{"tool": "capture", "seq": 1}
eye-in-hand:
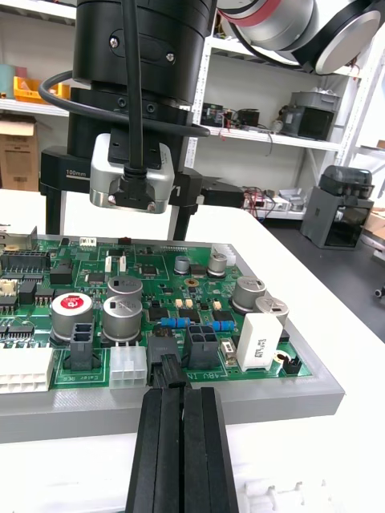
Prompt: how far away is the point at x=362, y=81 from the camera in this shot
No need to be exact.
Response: 2.5 m

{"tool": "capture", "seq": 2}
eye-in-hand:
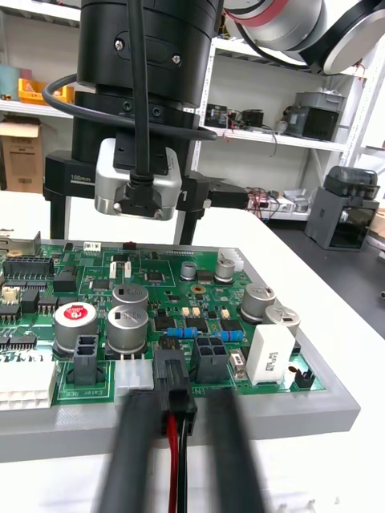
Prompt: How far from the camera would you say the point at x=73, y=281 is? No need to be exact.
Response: 0.2 m

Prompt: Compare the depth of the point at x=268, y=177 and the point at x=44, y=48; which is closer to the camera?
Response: the point at x=44, y=48

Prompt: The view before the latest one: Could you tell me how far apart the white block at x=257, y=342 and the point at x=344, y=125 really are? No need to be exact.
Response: 3.1 m

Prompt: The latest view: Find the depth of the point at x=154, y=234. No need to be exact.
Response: 0.7 m

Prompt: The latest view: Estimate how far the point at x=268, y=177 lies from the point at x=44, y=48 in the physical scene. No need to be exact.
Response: 2.1 m

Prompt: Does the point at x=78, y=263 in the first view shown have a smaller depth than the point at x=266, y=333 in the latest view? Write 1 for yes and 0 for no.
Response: 0

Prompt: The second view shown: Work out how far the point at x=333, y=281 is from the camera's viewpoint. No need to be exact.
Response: 2.1 m

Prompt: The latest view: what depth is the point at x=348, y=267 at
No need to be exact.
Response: 2.3 m

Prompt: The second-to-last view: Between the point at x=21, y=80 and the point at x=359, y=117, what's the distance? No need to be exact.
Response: 2.7 m

